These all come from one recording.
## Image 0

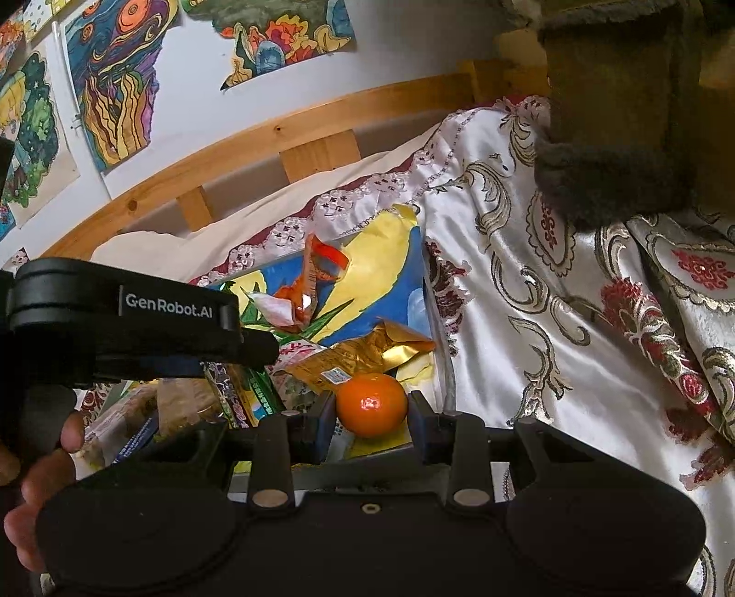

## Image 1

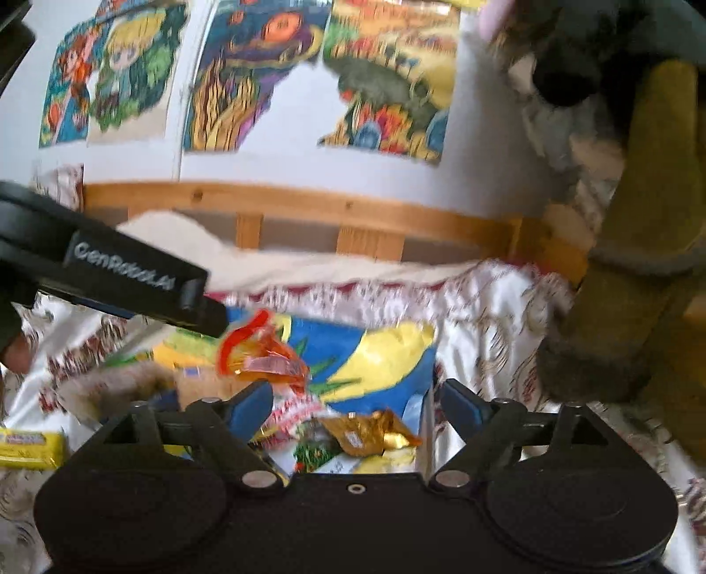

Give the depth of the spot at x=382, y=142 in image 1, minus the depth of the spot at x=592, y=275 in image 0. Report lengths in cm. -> 39.8 cm.
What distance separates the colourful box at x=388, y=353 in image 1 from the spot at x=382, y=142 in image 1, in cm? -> Roughly 41.1 cm.
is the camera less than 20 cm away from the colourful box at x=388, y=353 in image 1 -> No.
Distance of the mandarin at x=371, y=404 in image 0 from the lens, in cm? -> Roughly 13.0 cm.
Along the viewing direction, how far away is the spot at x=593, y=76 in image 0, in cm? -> Roughly 12.5 cm.
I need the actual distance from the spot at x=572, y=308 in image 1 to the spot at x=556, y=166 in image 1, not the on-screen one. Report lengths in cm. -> Roughly 29.4 cm.
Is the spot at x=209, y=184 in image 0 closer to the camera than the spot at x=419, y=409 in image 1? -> No.
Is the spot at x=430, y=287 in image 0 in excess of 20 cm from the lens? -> Yes.
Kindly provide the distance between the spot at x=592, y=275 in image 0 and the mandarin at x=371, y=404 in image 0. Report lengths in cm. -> Roughly 15.6 cm.
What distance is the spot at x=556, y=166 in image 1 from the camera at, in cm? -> Roughly 40.2 cm.
